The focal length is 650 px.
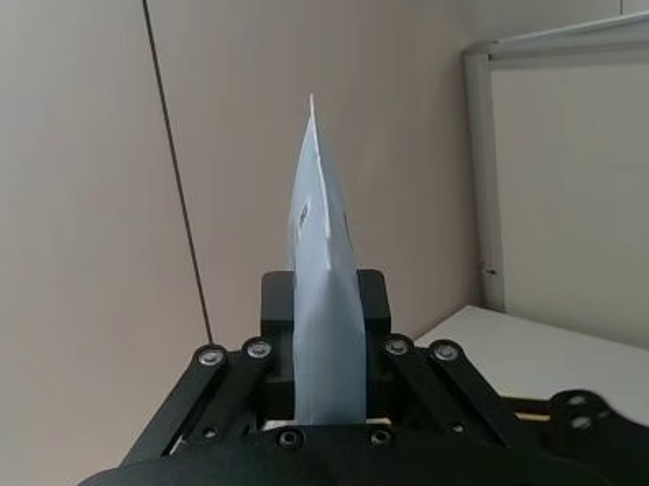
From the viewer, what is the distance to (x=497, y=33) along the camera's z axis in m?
0.857

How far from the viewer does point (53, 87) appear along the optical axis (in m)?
0.455

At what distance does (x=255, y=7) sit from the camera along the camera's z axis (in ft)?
1.858

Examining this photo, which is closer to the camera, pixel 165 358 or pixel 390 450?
pixel 390 450

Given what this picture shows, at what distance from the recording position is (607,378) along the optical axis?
770 mm

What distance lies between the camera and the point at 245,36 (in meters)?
0.566

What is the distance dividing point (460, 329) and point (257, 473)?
82.9 cm

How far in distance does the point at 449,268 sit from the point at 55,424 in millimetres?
573

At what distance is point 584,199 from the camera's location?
2.629 ft

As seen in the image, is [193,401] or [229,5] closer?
[193,401]

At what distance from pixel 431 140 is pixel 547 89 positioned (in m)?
0.149

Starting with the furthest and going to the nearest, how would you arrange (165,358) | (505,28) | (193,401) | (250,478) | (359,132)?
(505,28)
(359,132)
(165,358)
(193,401)
(250,478)

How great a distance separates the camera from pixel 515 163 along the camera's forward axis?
0.845 metres

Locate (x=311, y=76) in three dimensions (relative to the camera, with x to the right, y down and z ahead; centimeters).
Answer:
(-1.3, -16.6, 63.7)

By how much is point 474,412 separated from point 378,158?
0.619m

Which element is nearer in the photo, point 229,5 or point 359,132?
point 229,5

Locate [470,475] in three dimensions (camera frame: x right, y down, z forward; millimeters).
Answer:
(26, 41, 117)

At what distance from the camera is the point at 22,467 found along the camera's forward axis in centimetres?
50.0

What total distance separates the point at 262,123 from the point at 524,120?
370mm

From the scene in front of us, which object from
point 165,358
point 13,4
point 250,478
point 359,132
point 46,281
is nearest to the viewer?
point 250,478

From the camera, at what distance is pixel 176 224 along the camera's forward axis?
0.573 m

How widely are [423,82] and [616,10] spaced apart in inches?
21.51

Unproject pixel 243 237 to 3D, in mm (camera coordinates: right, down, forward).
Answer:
(-80, -6, 640)
